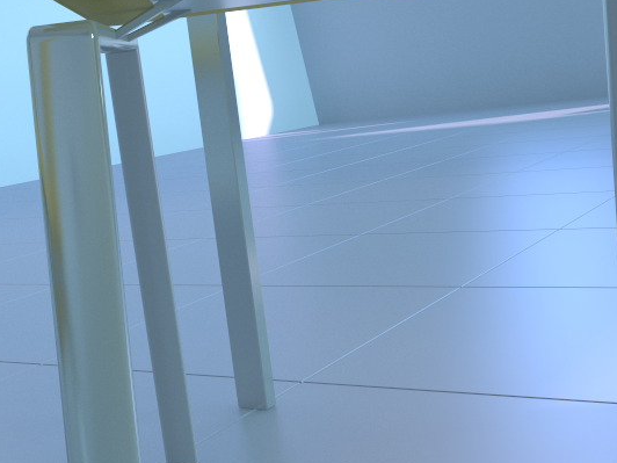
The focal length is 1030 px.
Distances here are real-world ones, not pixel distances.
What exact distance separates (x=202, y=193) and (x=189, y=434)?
7.03 ft

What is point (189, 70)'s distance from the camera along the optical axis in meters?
5.16

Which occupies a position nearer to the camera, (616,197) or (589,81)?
(616,197)

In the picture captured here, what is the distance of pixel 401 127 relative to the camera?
4.83 m

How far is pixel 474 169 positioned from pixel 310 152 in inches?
54.5

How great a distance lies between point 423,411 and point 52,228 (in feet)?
1.88

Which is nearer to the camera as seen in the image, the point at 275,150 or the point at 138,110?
the point at 138,110

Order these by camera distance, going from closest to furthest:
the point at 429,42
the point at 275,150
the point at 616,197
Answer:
the point at 616,197, the point at 275,150, the point at 429,42

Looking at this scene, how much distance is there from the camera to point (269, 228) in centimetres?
204

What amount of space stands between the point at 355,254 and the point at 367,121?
422cm

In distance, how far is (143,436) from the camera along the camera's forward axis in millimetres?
881

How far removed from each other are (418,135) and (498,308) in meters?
3.02

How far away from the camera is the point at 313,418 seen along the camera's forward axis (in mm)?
878

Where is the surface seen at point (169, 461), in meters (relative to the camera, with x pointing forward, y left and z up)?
(0.78, 0.11, -0.17)

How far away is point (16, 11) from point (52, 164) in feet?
13.7

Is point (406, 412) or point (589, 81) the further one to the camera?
point (589, 81)

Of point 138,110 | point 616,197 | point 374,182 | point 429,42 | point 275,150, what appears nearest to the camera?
point 138,110

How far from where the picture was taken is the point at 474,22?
216 inches

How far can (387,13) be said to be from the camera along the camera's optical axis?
5730 millimetres

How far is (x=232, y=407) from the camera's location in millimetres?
931

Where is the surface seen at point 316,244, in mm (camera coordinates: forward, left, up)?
(1775, -13, -22)

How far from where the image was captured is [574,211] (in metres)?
1.78

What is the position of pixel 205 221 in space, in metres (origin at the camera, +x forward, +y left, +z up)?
(2.27, 0.23, 0.02)
